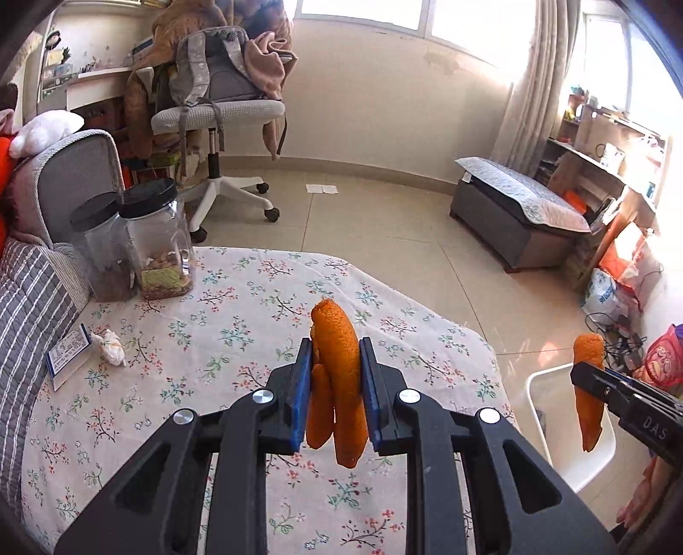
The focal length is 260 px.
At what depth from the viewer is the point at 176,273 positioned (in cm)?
33.9

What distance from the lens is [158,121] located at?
1.852 feet

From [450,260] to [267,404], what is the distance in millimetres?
1074

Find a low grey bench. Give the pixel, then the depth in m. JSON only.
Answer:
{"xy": [512, 218], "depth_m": 0.936}

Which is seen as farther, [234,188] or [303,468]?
[234,188]

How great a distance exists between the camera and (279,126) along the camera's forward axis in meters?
1.093

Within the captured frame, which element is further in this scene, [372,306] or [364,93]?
[364,93]

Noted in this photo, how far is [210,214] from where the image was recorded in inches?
41.73

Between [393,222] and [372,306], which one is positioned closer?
[372,306]

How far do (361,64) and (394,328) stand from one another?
1.582m

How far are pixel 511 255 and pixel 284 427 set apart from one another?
1.225 metres

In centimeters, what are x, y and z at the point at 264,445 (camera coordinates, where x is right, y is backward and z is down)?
(-2.0, -6.2, 4.6)

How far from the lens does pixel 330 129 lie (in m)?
1.457

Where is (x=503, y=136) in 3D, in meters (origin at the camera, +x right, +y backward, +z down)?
(1.029, -1.192, -0.899)

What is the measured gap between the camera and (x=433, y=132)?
143.1 cm

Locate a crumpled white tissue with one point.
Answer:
(110, 348)

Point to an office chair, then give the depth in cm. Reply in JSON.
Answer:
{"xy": [245, 110], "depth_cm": 68.4}

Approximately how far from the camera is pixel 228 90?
0.680m

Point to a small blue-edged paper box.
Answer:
[68, 357]

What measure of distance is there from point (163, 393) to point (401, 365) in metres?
0.292

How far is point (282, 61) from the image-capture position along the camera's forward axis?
715mm

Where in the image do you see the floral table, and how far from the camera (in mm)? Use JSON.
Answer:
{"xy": [239, 325], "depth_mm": 330}

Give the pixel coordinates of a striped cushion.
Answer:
[26,308]
